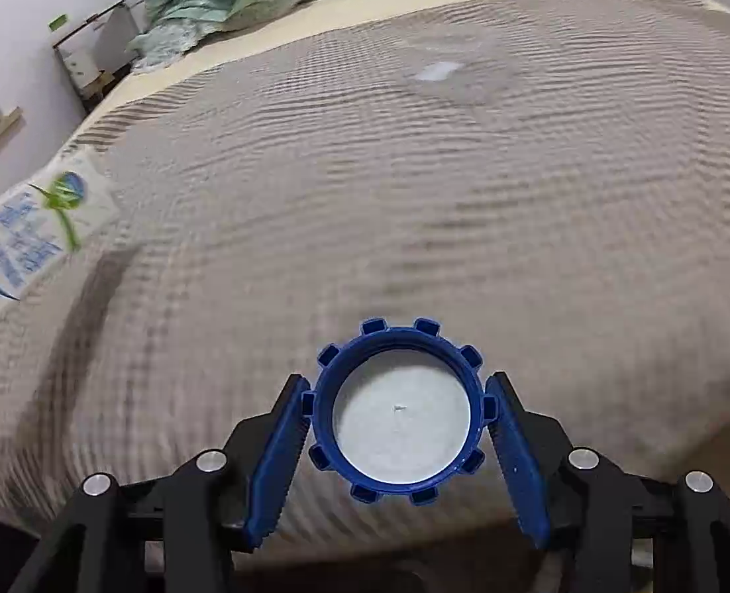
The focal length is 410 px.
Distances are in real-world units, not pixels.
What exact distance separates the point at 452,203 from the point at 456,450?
218 mm

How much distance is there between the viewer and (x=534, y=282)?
0.760 ft

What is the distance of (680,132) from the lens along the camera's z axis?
0.928 ft

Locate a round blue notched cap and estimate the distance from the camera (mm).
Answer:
[402,413], 112 mm

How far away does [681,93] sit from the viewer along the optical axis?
1.050ft

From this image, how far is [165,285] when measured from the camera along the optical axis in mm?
315

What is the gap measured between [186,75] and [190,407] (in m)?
0.852

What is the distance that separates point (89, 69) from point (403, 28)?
1.630 m

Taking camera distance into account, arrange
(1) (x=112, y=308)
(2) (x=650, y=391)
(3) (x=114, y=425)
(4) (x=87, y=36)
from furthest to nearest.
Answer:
(4) (x=87, y=36)
(1) (x=112, y=308)
(3) (x=114, y=425)
(2) (x=650, y=391)

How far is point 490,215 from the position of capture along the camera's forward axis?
0.897 feet

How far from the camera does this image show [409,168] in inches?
12.90

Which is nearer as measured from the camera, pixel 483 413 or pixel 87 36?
pixel 483 413

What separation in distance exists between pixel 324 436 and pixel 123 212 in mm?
447

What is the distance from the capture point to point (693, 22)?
1.431 feet

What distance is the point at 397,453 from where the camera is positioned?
107 millimetres

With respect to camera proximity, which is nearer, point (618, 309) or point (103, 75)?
point (618, 309)

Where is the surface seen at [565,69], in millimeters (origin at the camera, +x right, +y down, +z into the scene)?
(238, -274, 394)

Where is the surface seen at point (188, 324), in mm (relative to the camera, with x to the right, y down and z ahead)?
(-130, 21, 282)
